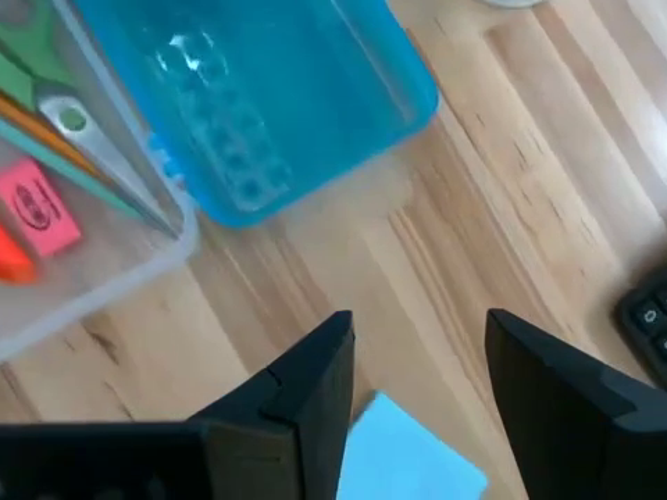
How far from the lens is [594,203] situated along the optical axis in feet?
0.868

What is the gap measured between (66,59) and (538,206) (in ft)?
0.885

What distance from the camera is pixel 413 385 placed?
23.9 centimetres

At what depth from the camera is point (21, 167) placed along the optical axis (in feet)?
0.775

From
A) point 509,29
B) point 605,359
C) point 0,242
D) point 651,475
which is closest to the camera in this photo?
point 651,475

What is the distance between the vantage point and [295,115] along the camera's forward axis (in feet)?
0.848

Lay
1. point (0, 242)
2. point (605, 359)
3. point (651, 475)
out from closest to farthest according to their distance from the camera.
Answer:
point (651, 475)
point (0, 242)
point (605, 359)

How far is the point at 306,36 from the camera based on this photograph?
266 mm

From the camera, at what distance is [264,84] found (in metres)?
0.260

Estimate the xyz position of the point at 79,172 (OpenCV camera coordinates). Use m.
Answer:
(-0.124, -0.038, 0.237)

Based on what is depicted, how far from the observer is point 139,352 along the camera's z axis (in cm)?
23.4

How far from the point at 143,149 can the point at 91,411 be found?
5.02 inches

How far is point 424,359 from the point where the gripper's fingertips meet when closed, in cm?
14.4

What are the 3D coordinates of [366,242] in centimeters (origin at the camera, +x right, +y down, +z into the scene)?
(1.9, -0.4, 25.1)

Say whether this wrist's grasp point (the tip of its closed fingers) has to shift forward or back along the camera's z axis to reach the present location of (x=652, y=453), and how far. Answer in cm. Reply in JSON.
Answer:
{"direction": "back", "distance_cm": 6.1}

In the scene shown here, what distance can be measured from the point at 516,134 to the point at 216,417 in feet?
0.862

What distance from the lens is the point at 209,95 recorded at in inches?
10.13

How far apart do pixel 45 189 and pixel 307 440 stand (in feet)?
0.736

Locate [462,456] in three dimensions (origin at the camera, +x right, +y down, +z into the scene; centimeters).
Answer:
(6.9, 11.1, 23.4)

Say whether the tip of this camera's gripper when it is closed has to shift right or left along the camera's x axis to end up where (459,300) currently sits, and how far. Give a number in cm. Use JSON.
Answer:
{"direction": "right", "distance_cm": 4.9}

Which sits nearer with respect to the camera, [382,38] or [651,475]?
[651,475]

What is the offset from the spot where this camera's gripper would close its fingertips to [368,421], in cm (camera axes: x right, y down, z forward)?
(-0.4, 7.0, 12.4)

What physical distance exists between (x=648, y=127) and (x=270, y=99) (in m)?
0.245

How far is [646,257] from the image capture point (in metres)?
0.260

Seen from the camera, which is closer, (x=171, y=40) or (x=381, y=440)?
(x=381, y=440)

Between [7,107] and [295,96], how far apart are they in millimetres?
141
